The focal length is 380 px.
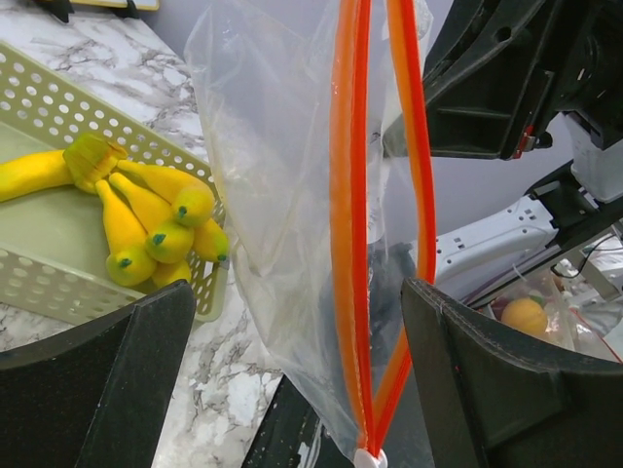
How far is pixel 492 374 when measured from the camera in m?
0.08

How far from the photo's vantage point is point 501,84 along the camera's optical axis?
0.20 meters

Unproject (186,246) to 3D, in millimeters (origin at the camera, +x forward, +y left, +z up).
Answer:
(292, 99, -5)

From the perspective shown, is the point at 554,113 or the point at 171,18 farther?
the point at 171,18

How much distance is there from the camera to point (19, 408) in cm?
6.1

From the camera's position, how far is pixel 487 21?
0.20m

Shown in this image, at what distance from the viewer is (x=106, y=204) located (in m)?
0.37

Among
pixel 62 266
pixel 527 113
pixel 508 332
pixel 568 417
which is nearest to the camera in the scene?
pixel 568 417

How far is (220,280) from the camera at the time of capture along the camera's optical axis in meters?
0.35

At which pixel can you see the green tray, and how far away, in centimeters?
[58,283], 27.4 centimeters

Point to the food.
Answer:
[146, 229]

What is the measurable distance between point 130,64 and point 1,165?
13.91 inches

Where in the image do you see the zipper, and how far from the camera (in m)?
(343, 244), 0.136 m

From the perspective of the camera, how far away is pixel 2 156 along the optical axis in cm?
36.5

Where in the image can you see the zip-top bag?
[274,176]

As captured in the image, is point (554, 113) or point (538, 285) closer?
point (554, 113)

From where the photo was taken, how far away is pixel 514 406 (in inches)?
2.65

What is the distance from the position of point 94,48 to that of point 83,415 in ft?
2.15

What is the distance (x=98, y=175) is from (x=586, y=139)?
470 millimetres

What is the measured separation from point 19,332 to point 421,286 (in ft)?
1.04

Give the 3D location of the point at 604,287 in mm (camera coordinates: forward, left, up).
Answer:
(785, -604, -100)
